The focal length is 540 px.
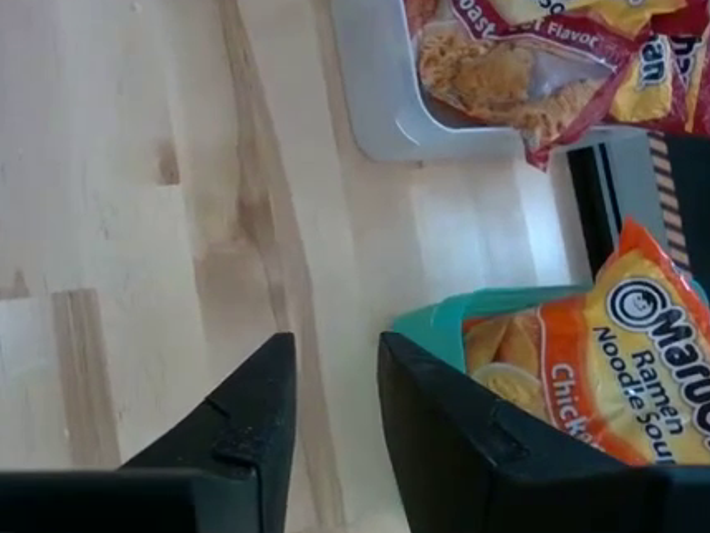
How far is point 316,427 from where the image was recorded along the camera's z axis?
26.5cm

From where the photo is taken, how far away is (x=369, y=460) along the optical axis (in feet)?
0.910

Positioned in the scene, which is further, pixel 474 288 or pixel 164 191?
pixel 474 288

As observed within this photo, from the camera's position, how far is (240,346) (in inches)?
9.91

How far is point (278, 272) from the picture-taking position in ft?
0.877

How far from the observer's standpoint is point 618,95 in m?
0.290

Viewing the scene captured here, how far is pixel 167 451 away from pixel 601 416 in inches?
8.68

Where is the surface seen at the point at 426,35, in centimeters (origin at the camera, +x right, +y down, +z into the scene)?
(3.7, -12.1, 29.0)

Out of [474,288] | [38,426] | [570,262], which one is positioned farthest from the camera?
[570,262]

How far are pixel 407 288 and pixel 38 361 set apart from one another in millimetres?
187

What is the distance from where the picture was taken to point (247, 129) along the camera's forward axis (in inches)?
10.65

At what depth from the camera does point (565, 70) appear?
268 millimetres

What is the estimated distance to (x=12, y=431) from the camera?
7.82 inches

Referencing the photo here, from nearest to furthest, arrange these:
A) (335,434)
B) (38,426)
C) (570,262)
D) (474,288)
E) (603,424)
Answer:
(38,426) → (603,424) → (335,434) → (474,288) → (570,262)

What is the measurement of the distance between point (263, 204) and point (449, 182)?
0.121 meters

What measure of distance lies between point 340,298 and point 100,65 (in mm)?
161

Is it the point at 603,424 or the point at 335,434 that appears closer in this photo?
the point at 603,424

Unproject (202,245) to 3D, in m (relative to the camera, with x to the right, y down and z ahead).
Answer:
(-0.072, -0.010, 0.250)

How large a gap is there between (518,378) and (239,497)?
229mm

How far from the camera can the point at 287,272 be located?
0.270 meters

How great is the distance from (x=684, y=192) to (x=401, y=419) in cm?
221.1

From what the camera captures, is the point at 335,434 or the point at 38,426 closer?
the point at 38,426

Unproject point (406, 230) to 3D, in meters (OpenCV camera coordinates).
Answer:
(0.028, -0.020, 0.311)
